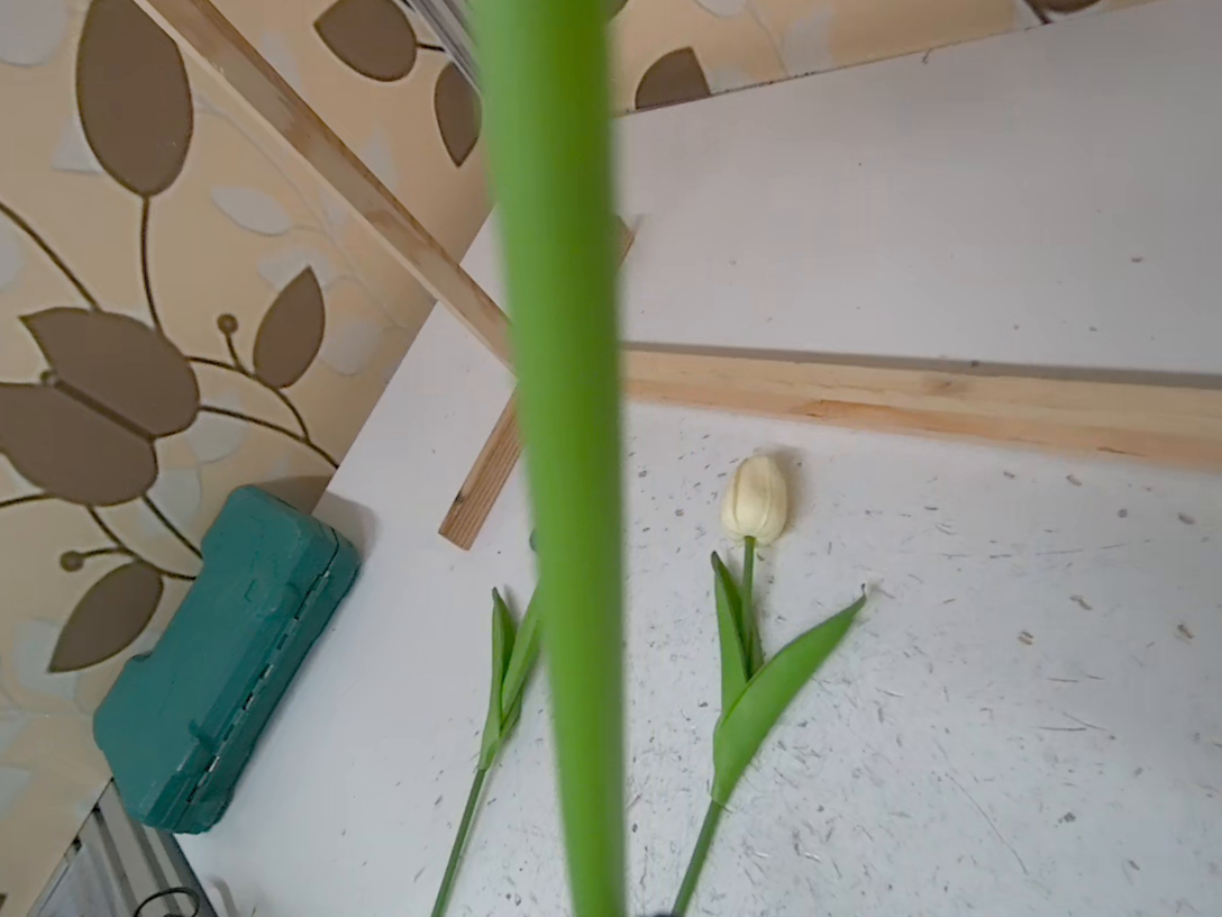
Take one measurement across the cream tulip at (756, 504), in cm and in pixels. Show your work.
Actual size ≈ 4.1 cm
Edges: (749, 537), (768, 456)
Apparent size = √((768 - 749)² + (537 - 456)²) = 83 px
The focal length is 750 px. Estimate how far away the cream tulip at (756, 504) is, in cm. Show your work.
Depth = focal length × actual size / apparent size = 750 × 4.1 / 83 = 37.0 cm
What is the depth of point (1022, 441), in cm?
33.1
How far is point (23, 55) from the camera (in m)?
0.556
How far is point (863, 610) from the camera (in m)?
0.356
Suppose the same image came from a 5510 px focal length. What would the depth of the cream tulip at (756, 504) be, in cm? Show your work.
Depth = focal length × actual size / apparent size = 5510 × 4.1 / 83 = 272.2 cm
